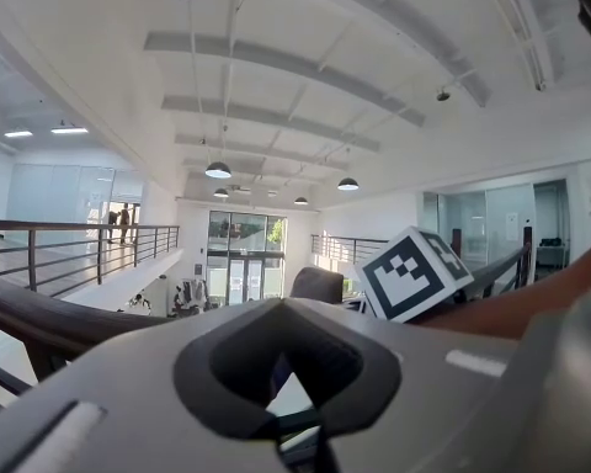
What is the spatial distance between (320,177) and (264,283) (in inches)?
181.89

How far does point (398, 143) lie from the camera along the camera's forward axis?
13.046 feet

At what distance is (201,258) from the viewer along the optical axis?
20.973ft

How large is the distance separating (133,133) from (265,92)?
2.426 metres

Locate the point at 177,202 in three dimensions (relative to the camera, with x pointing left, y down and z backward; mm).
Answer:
(4246, -1147, -5892)

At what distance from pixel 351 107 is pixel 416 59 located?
1552 millimetres

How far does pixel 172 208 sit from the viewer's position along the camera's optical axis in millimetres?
5532

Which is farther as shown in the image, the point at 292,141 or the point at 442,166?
the point at 292,141

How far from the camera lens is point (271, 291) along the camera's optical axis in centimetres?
737.8

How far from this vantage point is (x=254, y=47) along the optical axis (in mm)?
1775

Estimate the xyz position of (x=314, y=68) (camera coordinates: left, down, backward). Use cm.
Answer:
(-34.7, -257.4, -219.7)

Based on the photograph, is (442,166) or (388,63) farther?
(442,166)

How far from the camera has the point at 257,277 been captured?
715.3 cm

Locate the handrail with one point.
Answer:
[1, 309]

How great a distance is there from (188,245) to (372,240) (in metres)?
6.094

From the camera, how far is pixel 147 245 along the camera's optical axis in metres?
3.676

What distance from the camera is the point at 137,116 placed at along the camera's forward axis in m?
1.996

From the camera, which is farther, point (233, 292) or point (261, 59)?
point (233, 292)
